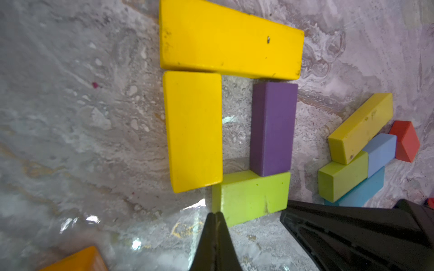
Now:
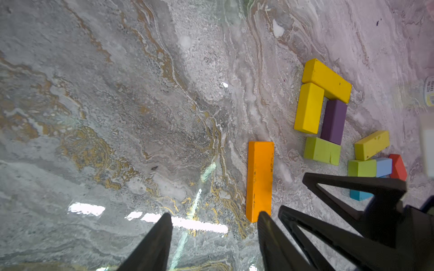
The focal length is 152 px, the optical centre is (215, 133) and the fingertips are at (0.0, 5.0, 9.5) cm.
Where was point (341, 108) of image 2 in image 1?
[280, 94]
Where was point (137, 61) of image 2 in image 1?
out of view
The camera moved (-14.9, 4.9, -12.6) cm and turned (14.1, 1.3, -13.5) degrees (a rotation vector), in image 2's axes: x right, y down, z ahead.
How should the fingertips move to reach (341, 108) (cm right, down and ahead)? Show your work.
Same point in image 1: (280, 94)
Lens distortion: small
With the camera's turn undone = (280, 94) rotated by (-14.1, -1.3, 13.5) degrees = (278, 147)
Shift in x = 278 − 341 = -63 px
Pixels from centre = 278 − 215 = 63 px
Depth = (focal length × move right − pixels from centre × move ahead) / shift = (152 × (-14.9) − 63 × (-12.6)) / (-63) = (-2264.8 − (-793.8)) / (-63) = -1471 / (-63) = 23.3 cm
Right of the camera ≈ 19.4 cm
Down from the camera ≈ -3.6 cm
Offset = (right, down, depth) − fingertips = (19.4, -3.6, 23.3) − (0.0, 5.0, 9.5) = (19.4, -8.6, 13.8) cm
Between the fingers? no
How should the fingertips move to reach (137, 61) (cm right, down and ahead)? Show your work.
Same point in image 1: out of view, so can't triangulate
Estimated depth ≈ 13.5 cm
Right of the camera ≈ -6.9 cm
Down from the camera ≈ -5.9 cm
Offset = (right, down, depth) − fingertips = (-6.9, -5.9, 13.5) − (0.0, 5.0, 9.5) = (-6.9, -10.9, 4.0) cm
Between the fingers? no
